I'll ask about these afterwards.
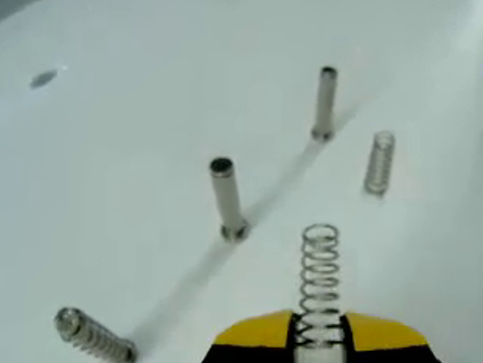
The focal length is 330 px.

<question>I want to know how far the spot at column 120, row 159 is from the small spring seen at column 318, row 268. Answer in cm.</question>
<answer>16.9cm</answer>
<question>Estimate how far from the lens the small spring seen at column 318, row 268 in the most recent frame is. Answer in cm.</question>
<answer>17.7cm</answer>
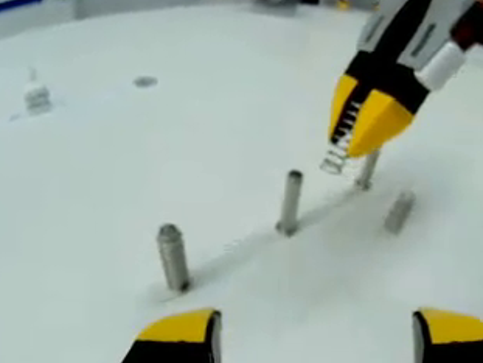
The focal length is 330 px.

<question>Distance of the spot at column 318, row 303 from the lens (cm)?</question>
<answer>21.7cm</answer>
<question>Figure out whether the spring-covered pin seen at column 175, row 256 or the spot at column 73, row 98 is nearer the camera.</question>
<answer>The spring-covered pin seen at column 175, row 256</answer>
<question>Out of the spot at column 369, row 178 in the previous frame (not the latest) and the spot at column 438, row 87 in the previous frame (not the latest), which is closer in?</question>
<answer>The spot at column 369, row 178 in the previous frame (not the latest)</answer>
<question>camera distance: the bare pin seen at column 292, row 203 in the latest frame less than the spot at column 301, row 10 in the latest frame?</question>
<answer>Yes</answer>
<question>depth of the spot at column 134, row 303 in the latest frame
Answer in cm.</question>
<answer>21.0cm</answer>
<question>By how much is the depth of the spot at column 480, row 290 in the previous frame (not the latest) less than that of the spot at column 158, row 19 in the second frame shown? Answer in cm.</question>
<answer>66.9cm</answer>
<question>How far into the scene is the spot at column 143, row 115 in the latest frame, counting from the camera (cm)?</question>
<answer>40.0cm</answer>
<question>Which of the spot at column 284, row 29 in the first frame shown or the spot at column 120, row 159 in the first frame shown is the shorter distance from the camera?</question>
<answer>The spot at column 120, row 159 in the first frame shown</answer>
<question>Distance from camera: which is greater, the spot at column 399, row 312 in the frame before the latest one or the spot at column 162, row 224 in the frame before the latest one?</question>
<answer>The spot at column 162, row 224 in the frame before the latest one</answer>
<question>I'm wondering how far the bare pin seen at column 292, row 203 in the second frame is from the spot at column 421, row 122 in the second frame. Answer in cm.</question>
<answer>33.1cm</answer>
